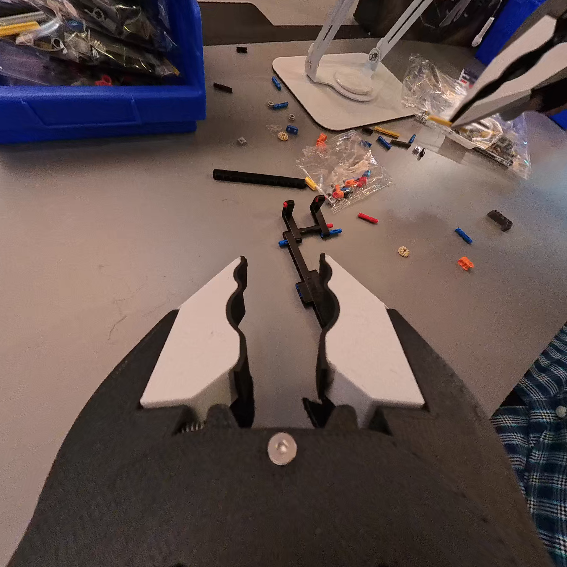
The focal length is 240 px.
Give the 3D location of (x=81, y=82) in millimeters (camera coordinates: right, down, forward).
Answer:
(-179, -178, 211)

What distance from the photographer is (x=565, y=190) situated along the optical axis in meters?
0.403

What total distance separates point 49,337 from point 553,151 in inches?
30.97

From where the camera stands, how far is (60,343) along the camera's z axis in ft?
0.552

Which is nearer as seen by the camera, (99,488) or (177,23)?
(99,488)

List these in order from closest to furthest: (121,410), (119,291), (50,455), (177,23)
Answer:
(121,410) → (50,455) → (119,291) → (177,23)

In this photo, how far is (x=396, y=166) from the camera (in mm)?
331

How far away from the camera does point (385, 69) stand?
0.429 meters

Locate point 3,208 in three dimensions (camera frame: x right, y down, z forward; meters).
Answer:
(-0.231, -0.062, 0.196)

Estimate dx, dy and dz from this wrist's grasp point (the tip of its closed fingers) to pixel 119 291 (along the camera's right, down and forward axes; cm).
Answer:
(-13.1, 2.2, 3.8)

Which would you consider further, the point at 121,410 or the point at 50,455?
the point at 50,455

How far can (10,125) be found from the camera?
194 mm

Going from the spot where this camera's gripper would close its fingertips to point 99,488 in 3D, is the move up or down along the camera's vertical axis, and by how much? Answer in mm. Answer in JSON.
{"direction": "down", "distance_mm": 56}

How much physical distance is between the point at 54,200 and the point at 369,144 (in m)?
0.362

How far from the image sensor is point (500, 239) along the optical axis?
31.6 cm

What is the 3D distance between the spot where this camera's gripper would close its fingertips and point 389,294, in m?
0.145

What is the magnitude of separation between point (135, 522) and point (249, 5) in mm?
663

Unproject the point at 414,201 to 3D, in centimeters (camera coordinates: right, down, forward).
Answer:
(17.1, -10.7, 31.0)

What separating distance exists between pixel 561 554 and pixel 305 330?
23.9cm

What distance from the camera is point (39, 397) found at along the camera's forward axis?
15.4cm

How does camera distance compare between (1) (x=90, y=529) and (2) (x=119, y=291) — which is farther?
(2) (x=119, y=291)

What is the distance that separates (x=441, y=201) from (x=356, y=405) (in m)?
0.354

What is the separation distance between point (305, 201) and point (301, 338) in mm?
155

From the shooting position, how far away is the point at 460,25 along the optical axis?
0.522 metres

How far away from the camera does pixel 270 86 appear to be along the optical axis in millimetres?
343

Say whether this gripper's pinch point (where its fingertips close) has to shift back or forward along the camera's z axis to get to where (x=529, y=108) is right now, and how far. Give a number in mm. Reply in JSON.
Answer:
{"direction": "forward", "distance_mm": 103}

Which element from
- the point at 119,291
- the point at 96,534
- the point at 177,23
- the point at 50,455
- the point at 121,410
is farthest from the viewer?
the point at 177,23
